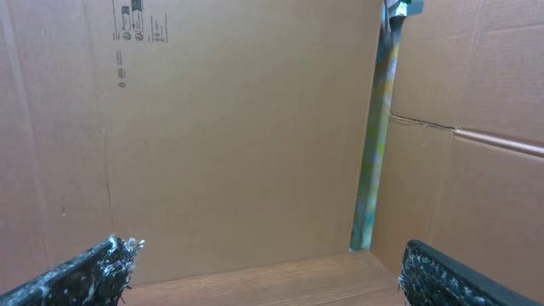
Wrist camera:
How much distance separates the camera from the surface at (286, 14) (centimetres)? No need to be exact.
64 centimetres
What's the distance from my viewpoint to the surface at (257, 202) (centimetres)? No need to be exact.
76 centimetres
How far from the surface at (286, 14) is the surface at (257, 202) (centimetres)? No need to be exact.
48 centimetres
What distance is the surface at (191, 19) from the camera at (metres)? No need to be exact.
0.60 metres
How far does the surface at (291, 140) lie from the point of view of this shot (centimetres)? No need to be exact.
73 centimetres
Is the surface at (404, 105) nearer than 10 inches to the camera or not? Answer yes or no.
no
